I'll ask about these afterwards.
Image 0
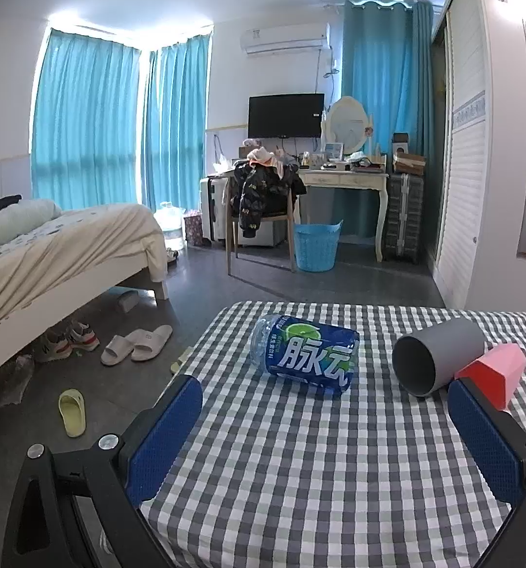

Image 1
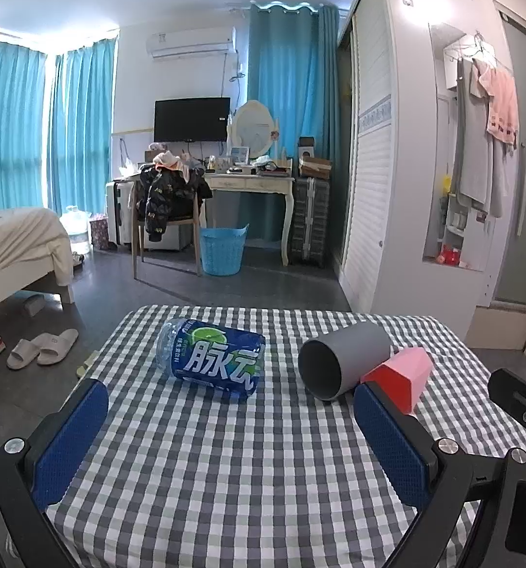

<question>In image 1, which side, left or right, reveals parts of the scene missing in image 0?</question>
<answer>right</answer>
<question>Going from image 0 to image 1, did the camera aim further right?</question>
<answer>yes</answer>
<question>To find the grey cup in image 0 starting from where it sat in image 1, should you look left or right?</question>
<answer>right</answer>
